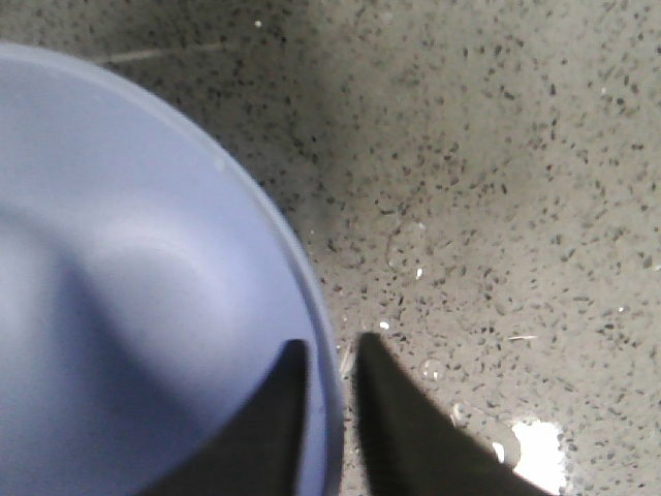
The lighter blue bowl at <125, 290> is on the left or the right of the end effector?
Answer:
left
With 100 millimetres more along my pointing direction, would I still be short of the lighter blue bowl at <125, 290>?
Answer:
no
